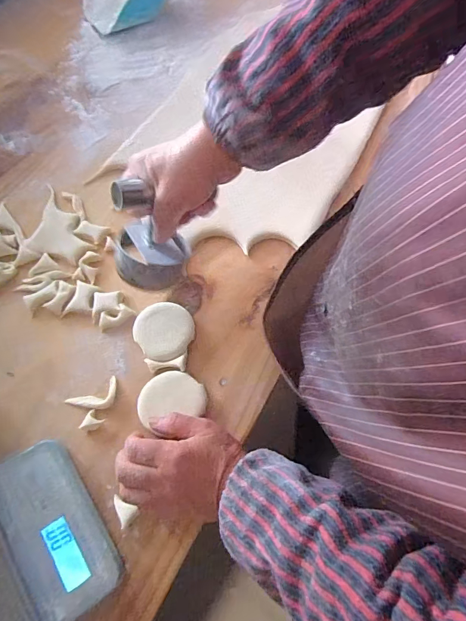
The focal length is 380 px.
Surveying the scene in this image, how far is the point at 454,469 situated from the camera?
0.541 feet

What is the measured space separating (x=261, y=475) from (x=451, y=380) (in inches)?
8.81

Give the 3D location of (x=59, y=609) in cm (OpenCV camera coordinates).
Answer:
(-15.7, 27.1, 34.3)

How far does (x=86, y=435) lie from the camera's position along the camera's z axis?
428 millimetres

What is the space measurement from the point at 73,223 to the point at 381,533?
1.635 feet

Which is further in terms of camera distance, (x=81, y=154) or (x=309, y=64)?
(x=81, y=154)

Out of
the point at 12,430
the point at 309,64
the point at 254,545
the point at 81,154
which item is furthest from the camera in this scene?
the point at 81,154

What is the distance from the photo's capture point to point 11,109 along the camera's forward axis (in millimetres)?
617

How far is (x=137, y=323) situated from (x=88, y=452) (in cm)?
15.6

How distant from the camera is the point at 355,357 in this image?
0.240 metres

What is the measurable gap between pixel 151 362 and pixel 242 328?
11.8 centimetres

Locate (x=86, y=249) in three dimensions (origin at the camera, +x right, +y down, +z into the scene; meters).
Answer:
(-0.197, -0.082, 0.509)

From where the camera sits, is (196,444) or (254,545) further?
(196,444)

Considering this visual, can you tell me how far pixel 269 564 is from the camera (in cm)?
29.1

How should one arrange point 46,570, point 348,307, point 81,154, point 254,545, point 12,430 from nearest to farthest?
point 348,307, point 254,545, point 46,570, point 12,430, point 81,154

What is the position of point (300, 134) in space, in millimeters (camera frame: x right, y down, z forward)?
(53, -138, 297)

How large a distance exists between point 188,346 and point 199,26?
629 mm

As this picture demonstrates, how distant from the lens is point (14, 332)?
469 mm

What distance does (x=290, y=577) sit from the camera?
0.915 ft

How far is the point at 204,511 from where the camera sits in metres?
0.383

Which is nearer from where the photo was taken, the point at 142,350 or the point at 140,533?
the point at 140,533

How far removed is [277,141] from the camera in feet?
0.972

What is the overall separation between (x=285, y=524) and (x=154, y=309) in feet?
0.925
